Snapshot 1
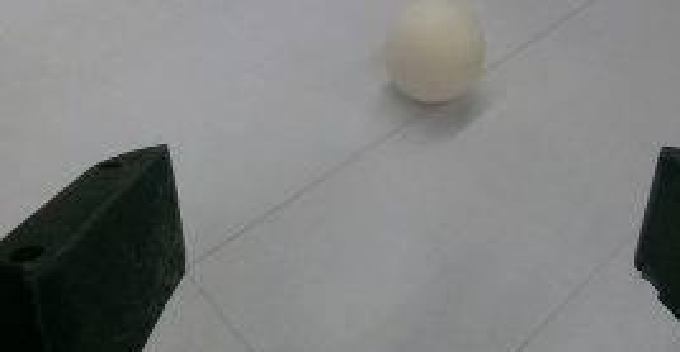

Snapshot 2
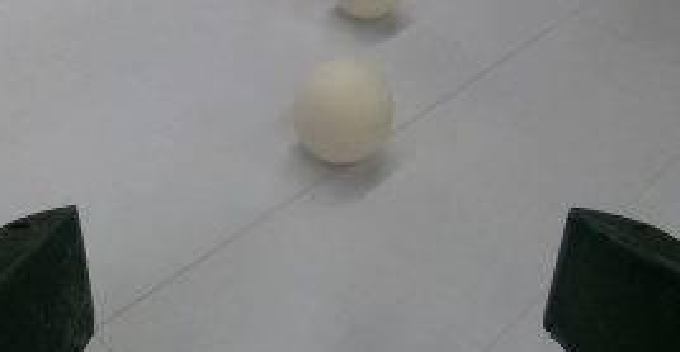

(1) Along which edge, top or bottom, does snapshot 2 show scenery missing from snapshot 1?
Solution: top
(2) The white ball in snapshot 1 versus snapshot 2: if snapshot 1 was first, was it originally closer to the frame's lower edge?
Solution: no
